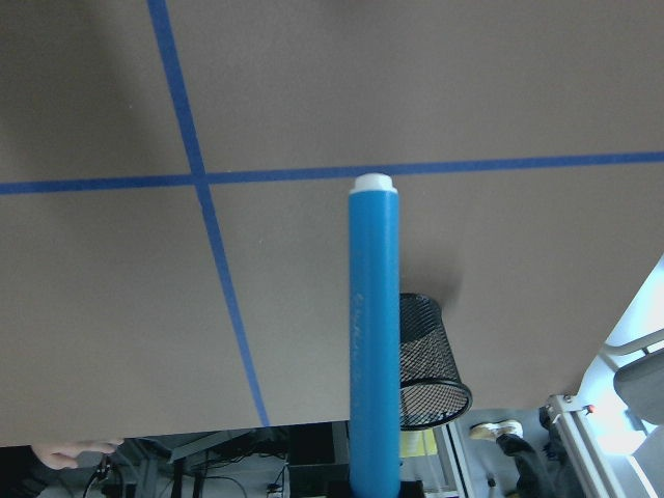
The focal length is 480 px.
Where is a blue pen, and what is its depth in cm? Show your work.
Position in the image: (375, 197)
Edges: (350, 336), (399, 336)
Span in the image = 399 - 350 = 49 px
Real span ≈ 1.4 cm
Distance from the camera = focal length * real span / span in the image = 480 * 1.4 / 49 = 13.7 cm
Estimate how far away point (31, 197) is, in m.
0.346
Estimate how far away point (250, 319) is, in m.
0.468
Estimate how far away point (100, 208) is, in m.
0.357
